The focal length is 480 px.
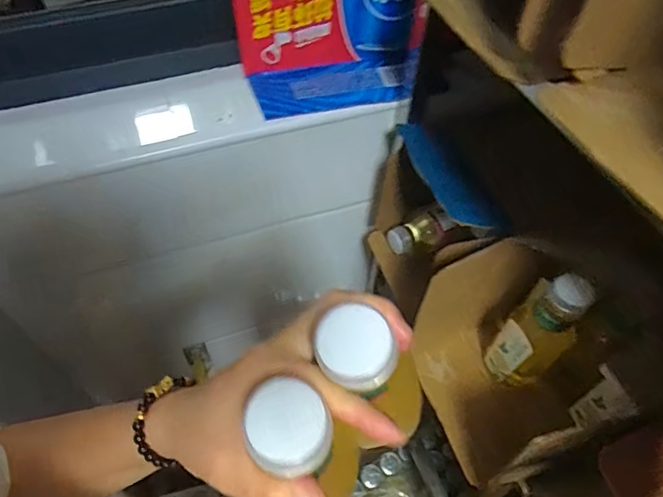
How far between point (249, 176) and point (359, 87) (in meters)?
0.19

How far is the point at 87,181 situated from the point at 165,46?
21.4 cm

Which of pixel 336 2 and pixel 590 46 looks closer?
pixel 590 46

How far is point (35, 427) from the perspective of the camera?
0.34 meters

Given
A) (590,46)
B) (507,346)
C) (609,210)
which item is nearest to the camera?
(590,46)

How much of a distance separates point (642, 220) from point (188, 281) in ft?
1.99

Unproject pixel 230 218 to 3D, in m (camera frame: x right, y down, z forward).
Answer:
(-0.150, -0.044, 0.701)

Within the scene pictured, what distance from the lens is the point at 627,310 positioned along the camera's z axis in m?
0.54

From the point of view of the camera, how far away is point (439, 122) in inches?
24.40

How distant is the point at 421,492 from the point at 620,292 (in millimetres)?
936

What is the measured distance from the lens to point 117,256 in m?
0.67

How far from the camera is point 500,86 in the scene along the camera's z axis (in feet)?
1.91

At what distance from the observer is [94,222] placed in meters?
0.61

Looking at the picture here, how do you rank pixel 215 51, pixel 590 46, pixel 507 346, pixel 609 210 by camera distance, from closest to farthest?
pixel 590 46, pixel 609 210, pixel 507 346, pixel 215 51

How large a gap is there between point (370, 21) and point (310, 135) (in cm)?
17.2

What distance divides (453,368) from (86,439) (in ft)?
1.55

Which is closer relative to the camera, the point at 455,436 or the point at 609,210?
the point at 609,210

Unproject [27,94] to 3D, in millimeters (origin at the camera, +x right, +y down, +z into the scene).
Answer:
(-372, -188, 571)

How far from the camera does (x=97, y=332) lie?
0.75 m

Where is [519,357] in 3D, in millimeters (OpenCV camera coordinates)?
(218, 127, 571)

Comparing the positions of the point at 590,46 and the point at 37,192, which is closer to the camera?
the point at 590,46

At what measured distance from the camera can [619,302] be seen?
54.0cm

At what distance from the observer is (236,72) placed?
0.66 m
